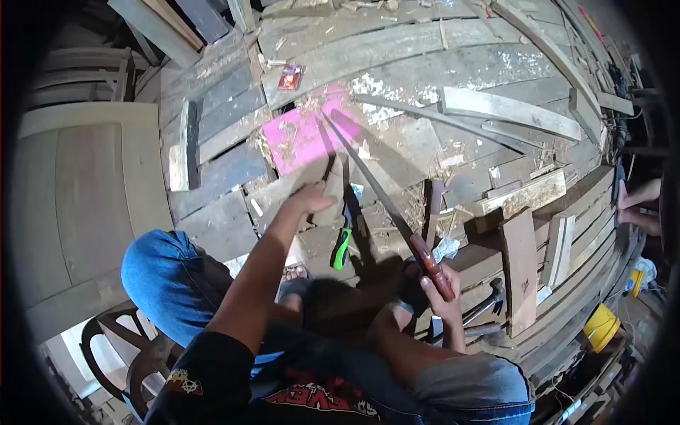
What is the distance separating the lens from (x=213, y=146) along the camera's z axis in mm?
652

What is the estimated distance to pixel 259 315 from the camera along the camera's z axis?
0.870 feet

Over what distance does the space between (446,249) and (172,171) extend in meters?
0.969

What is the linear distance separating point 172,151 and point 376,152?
73.7 centimetres

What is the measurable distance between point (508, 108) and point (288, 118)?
733mm

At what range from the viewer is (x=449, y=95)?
0.527 m

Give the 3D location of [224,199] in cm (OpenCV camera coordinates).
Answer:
(-42.2, -4.0, 67.9)

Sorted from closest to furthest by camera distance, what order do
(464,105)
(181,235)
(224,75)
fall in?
(181,235) < (464,105) < (224,75)

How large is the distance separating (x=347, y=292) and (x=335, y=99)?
605 millimetres

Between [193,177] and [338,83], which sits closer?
[338,83]

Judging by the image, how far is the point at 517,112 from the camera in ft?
1.664

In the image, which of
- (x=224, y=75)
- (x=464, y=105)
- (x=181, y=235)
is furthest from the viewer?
(x=224, y=75)

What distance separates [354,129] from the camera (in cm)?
60.8

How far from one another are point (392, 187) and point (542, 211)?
22.23 inches

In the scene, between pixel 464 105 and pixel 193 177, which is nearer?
pixel 464 105

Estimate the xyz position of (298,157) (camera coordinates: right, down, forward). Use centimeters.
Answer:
(-14.0, -15.9, 63.1)

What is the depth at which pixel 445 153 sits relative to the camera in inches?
23.02

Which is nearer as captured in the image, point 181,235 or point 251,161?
point 181,235

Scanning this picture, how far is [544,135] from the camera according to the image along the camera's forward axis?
0.527m

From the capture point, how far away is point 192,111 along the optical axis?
23.65 inches

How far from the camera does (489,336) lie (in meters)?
0.535

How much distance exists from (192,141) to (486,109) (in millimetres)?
1007

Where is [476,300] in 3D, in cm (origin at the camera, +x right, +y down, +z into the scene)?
(38.5, 26.1, 51.2)
